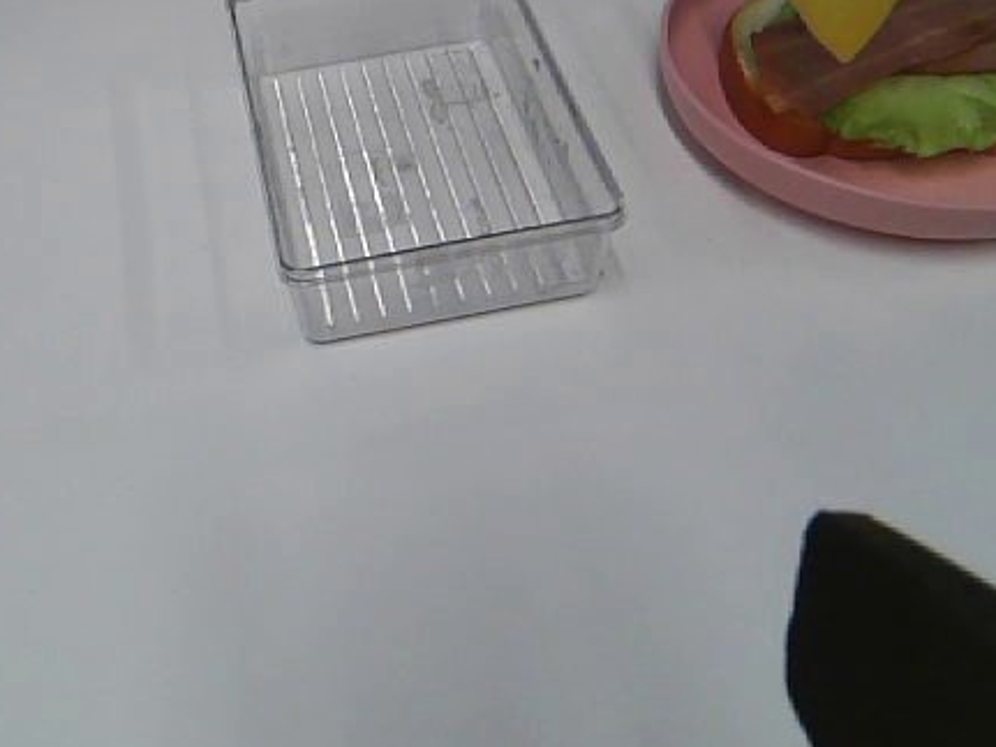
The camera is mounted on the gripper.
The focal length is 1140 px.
Is the pink plate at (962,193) further left than the gripper is? Yes or no?
Answer: no
What is the depth gap between the gripper fingertips and the pink plate, along the approach direction only?
Answer: 0.355 metres
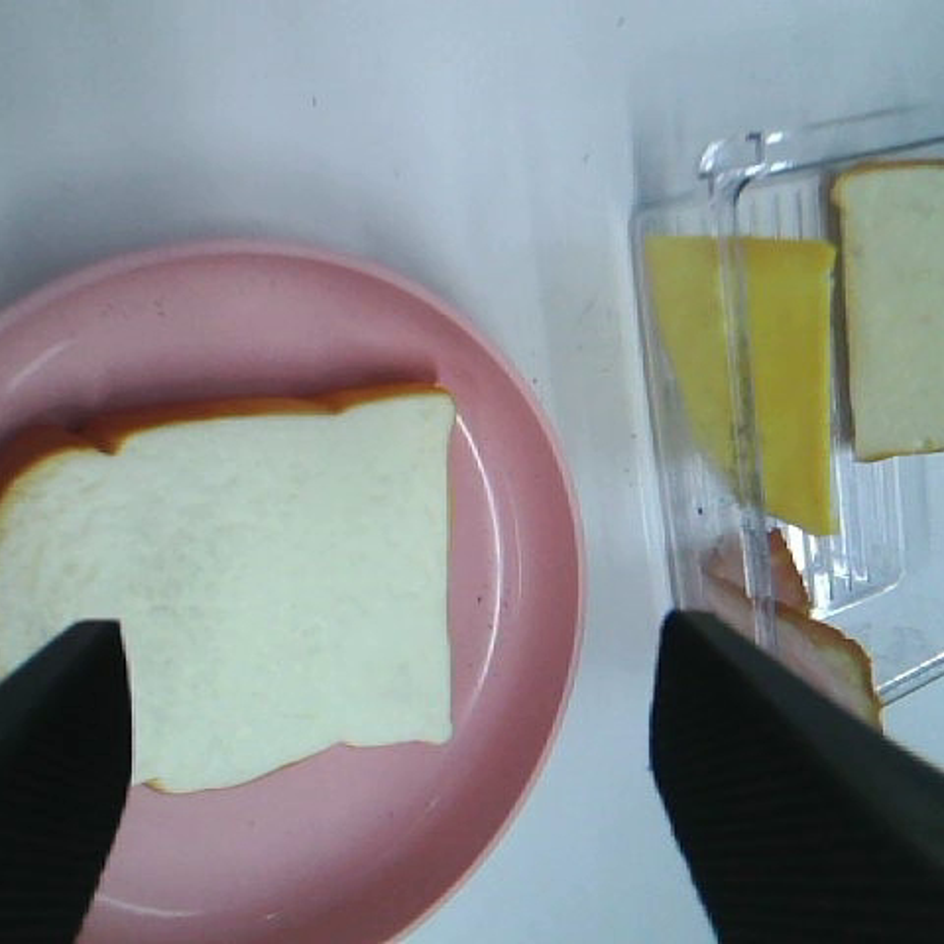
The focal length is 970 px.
Is the pink plate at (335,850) further left than the gripper is? Yes or no?
Answer: yes
What is the depth gap between the gripper fingertips and the pink plate, along the approach direction only?
Answer: 0.135 metres
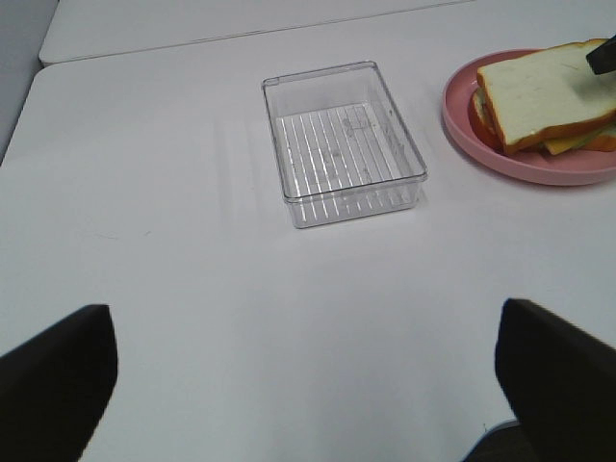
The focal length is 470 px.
Is the pink plate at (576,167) further left than the gripper is? Yes or no?
Answer: no
What is the depth gap between the gripper fingertips and the pink plate, along the approach direction only?
Answer: 0.352 metres
